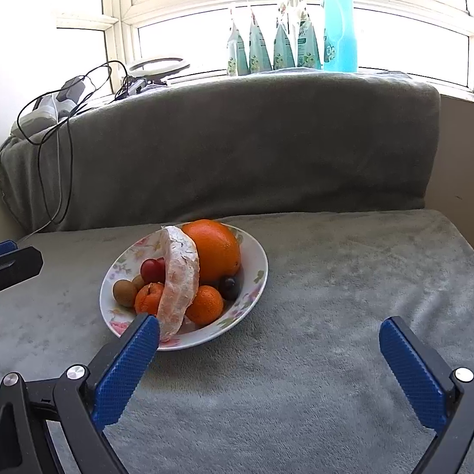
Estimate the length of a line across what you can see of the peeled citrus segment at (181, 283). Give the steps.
Real size: about 2.8 cm
Opposite edges: (164, 283), (198, 284)
Size in the image = sqrt((198 - 164)^2 + (284 - 283)^2) = 34 px
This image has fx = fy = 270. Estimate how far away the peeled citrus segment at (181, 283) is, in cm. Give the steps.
Distance = focal length * real size / size in the image = 270 * 2.8 / 34 = 22.2 cm
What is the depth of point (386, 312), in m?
0.232
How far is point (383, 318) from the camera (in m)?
0.227
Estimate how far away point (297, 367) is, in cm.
19.9
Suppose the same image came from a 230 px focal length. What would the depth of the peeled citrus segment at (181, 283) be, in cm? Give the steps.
Distance = focal length * real size / size in the image = 230 * 2.8 / 34 = 18.9 cm
